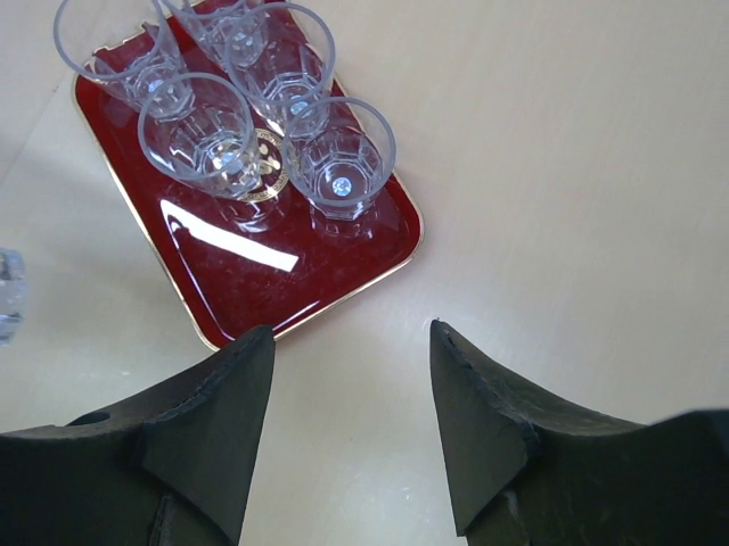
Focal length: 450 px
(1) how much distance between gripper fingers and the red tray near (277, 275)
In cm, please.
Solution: 17.3 centimetres, roughly.
